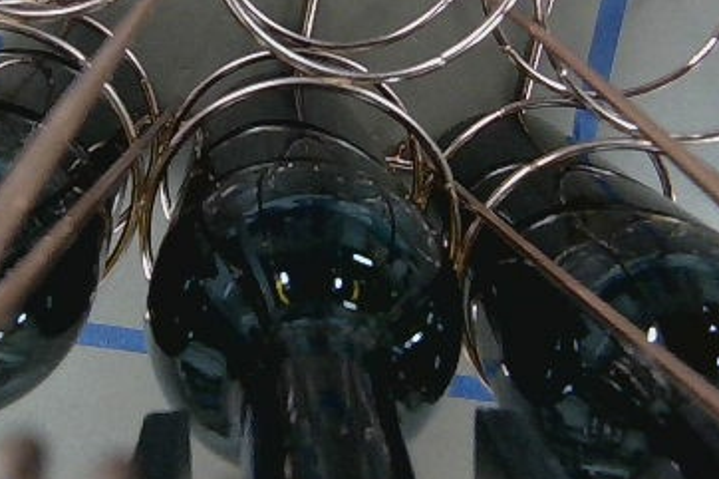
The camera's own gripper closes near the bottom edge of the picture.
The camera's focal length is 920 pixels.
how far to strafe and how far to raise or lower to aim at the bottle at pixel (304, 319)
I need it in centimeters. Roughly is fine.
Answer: 0cm left, 2cm up.
